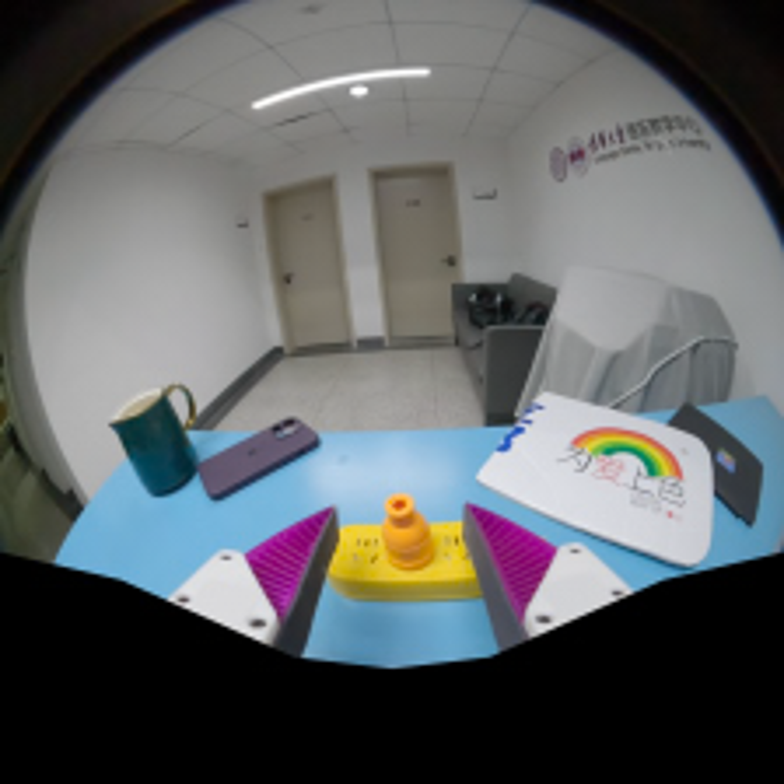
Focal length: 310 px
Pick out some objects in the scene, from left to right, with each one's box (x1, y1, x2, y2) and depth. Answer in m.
green ceramic mug: [108, 385, 196, 497]; 0.280 m
purple smartphone: [200, 416, 318, 500]; 0.380 m
beige door: [266, 182, 350, 350]; 3.203 m
yellow power strip: [329, 522, 480, 602]; 0.187 m
beige door: [374, 168, 462, 340]; 3.102 m
orange plastic bottle: [382, 494, 434, 570]; 0.172 m
gray sofa: [452, 273, 556, 424]; 1.507 m
black bag: [469, 287, 514, 329]; 2.315 m
black bag: [514, 301, 550, 326]; 1.762 m

